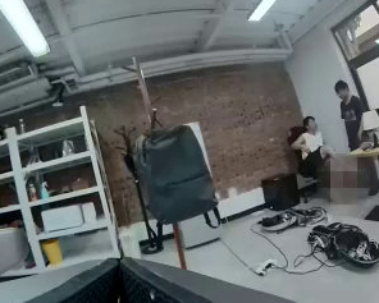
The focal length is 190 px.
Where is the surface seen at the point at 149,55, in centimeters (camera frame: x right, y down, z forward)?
(-54.8, -150.5, 285.1)

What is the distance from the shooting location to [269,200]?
3.099 meters

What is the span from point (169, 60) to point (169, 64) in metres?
0.111

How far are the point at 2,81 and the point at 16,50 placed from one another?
50.1 cm

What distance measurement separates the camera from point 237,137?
3209 millimetres

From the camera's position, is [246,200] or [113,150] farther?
[246,200]

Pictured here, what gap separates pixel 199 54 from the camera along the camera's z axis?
107.03 inches

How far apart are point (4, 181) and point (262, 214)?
3781 millimetres

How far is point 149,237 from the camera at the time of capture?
2.381 metres

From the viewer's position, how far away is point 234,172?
3125 mm

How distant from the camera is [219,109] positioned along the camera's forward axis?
3.168 metres

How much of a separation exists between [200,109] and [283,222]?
6.279 feet

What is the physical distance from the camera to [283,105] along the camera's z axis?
3.609 metres

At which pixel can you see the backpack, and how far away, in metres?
(177, 177), 0.782 metres

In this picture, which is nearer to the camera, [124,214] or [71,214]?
[71,214]

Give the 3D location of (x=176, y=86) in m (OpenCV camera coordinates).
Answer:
(-0.173, -1.006, 2.985)

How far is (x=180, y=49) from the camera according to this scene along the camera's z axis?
3007 millimetres
